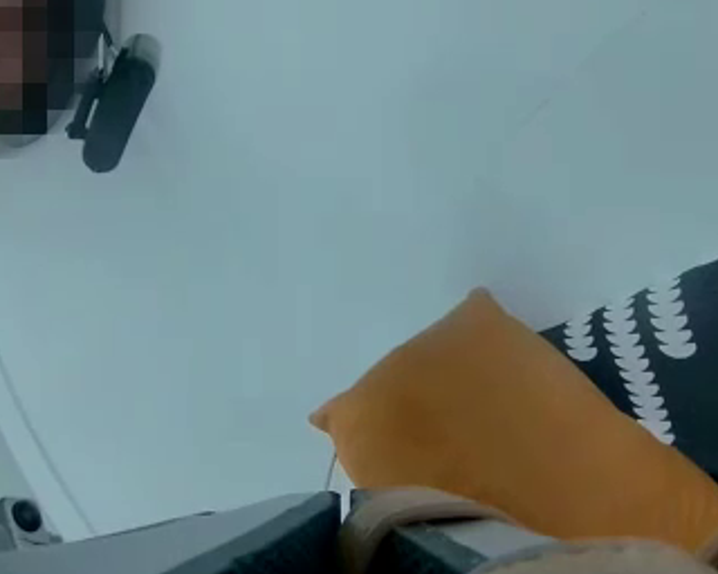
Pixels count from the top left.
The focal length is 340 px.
Please tell me the depth of the spot at pixel (449, 406) as seen from the camera. Tell me briefly.
Answer: The camera is 410 millimetres from the spot at pixel (449, 406).
i need the depth for the spot at pixel (194, 319)
Tell me briefly.
Answer: Around 1201 millimetres.
Give the depth of the spot at pixel (153, 469) relative to the camera. Tell me briefly.
Answer: 978 millimetres or so.
Which one is more in the foreground, the spot at pixel (319, 211) or the spot at pixel (142, 178)? Tell me briefly.
Answer: The spot at pixel (319, 211) is in front.
depth from camera for the spot at pixel (254, 438)
Tell me briefly.
Answer: It's roughly 1165 millimetres from the lens.
What's the z-distance of the spot at pixel (268, 469) from the camera? Tell me briefly.
Answer: 1147 millimetres, roughly.
I'd like to know the distance between the spot at pixel (254, 438) and the spot at pixel (194, 319). Tell me briefly.
Answer: Just about 510 millimetres.
